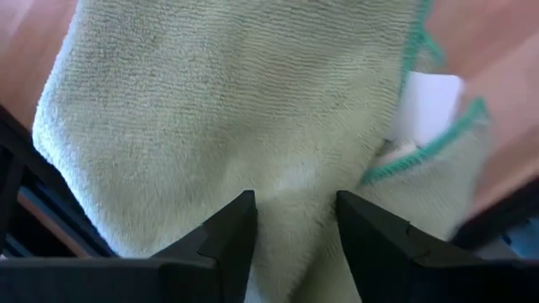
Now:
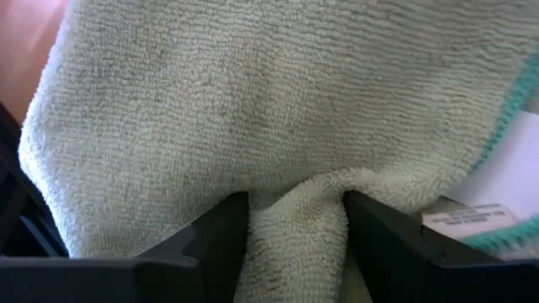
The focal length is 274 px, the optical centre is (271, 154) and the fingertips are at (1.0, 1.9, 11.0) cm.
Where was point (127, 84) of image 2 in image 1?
[127, 63]
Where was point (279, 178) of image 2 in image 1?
[254, 132]
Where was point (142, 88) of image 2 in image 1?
[139, 66]
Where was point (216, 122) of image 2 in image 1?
[200, 88]
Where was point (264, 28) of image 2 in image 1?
[234, 18]
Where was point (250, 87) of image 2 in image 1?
[225, 60]
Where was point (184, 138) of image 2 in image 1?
[175, 102]
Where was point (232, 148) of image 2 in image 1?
[213, 107]
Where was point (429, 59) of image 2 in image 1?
[350, 39]
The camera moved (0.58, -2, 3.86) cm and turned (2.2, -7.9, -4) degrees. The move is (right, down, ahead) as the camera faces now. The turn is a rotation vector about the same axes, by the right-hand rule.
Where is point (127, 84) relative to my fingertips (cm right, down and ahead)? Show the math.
Same point in image 1: (127, 63)
Lens distortion: small
Without the rotation = (127, 63) rotated by (-2.2, 7.9, 4) degrees = (179, 72)
Parallax in x = 179 − 127 = 52 px
Pixels from centre = 179 − 271 = -92 px
Depth = (focal length × move right − pixels from centre × move ahead) / parallax = (274 × 0.58 − (-92) × 3.86) / 52 = (158.92 − (-355.12)) / 52 = 514.04 / 52 = 9.9 cm
Right of the camera = (x − centre x) × depth / focal length = (127 − 271) × 9.9 / 274 = -5.2 cm
Down from the camera = (y − centre y) × depth / focal length = (84 − 154) × 9.9 / 274 = -2.5 cm
Offset = (right, down, depth) − fingertips = (-5.2, -2.5, 9.9) − (1.0, 1.9, 11.0) = (-6.2, -4.4, -1.1) cm
Is that point where the fingertips would close? no
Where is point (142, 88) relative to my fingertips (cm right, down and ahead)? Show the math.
Same point in image 1: (139, 66)
Lens distortion: small
Without the rotation = (139, 66) rotated by (-2.2, 7.9, 4) degrees = (190, 75)
Parallax in x = 190 − 142 = 48 px
Pixels from centre = 190 − 271 = -81 px
Depth = (focal length × move right − pixels from centre × move ahead) / parallax = (274 × 0.58 − (-81) × 3.86) / 48 = (158.92 − (-312.66)) / 48 = 471.58 / 48 = 9.8 cm
Right of the camera = (x − centre x) × depth / focal length = (142 − 271) × 9.8 / 274 = -4.6 cm
Down from the camera = (y − centre y) × depth / focal length = (88 − 154) × 9.8 / 274 = -2.4 cm
Offset = (right, down, depth) − fingertips = (-4.6, -2.4, 9.8) − (1.0, 1.9, 11.0) = (-5.6, -4.3, -1.2) cm
Is that point where the fingertips would close? no
